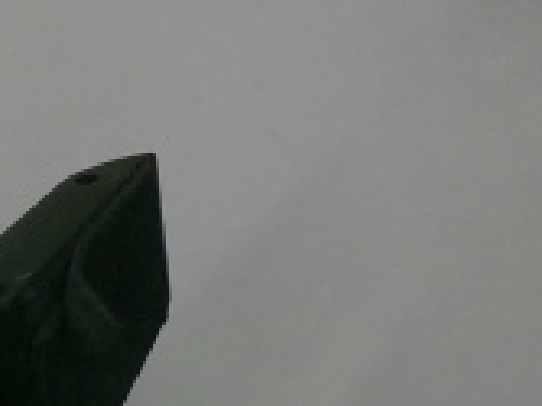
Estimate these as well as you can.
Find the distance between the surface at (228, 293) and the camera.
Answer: The depth is 22.2 cm.
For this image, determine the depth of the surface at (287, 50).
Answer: Its depth is about 28.1 cm.
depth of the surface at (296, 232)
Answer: Roughly 23.6 cm.
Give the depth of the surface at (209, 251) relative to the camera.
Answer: The surface at (209, 251) sits about 23.0 cm away.
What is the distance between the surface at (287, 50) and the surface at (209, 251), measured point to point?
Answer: ~9.5 cm
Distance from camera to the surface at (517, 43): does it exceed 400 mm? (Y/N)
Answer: N.
